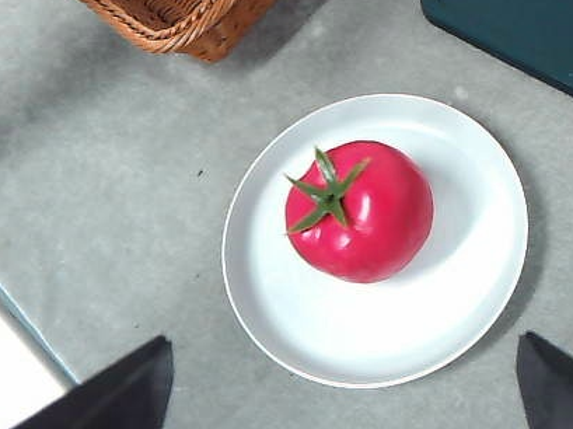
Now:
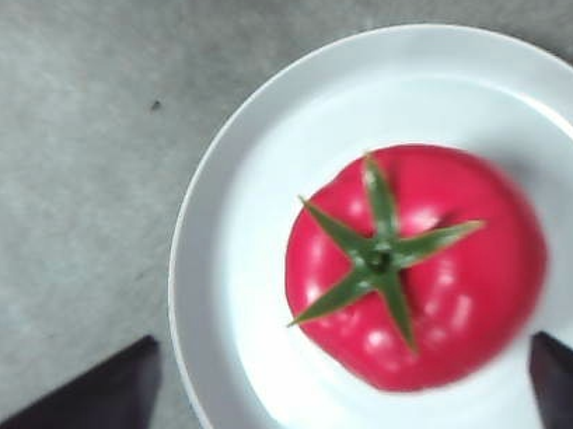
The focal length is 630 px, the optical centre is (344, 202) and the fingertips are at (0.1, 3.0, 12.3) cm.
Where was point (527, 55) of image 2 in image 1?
[421, 103]
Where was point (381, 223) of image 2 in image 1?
[329, 179]
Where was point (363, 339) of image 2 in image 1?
[330, 243]
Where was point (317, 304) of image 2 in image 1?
[298, 225]
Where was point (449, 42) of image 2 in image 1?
[378, 104]
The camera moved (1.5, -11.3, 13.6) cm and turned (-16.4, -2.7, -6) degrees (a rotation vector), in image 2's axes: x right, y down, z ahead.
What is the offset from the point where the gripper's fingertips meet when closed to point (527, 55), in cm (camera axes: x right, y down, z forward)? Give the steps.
Same point in image 1: (421, 103)
Lens distortion: small
With the camera's turn undone = (421, 103) rotated by (16.4, 2.7, 6) degrees = (481, -86)
Disparity in y = -86 − 55 = -141 px
Pixels from centre = -86 − 202 = -288 px
Depth = (focal length × move down − pixels from centre × move ahead) ÷ disparity = (630 × (-11.3) − (-288) × 13.6) ÷ (-141) = (-7119 − (-3916.8)) ÷ (-141) = -3202.2 ÷ (-141) = 22.7 cm
Right of the camera = (x − centre x) × depth ÷ focal length = (527 − 344) × 22.7 ÷ 630 = 6.6 cm
Down from the camera = (y − centre y) × depth ÷ focal length = (55 − 202) × 22.7 ÷ 630 = -5.3 cm
From the fingertips = (right, down, depth) − fingertips = (6.6, -5.3, 22.7) − (0.1, 3.0, 12.3) = (6.5, -8.3, 10.4) cm
Between the fingers? no
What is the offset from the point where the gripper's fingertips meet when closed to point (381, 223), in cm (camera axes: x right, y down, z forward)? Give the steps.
Same point in image 1: (329, 179)
Lens distortion: small
With the camera's turn undone = (329, 179) rotated by (16.4, 2.7, 6) degrees = (371, -8)
Disparity in y = -8 − 223 = -231 px
Pixels from centre = -8 − 202 = -210 px
Depth = (focal length × move down − pixels from centre × move ahead) ÷ disparity = (630 × (-11.3) − (-210) × 13.6) ÷ (-231) = (-7119 − (-2856)) ÷ (-231) = -4263 ÷ (-231) = 18.5 cm
Right of the camera = (x − centre x) × depth ÷ focal length = (381 − 344) × 18.5 ÷ 630 = 1.1 cm
Down from the camera = (y − centre y) × depth ÷ focal length = (223 − 202) × 18.5 ÷ 630 = 0.6 cm
From the fingertips = (right, down, depth) − fingertips = (1.1, 0.6, 18.5) − (0.1, 3.0, 12.3) = (1.0, -2.4, 6.2) cm
Between the fingers? no
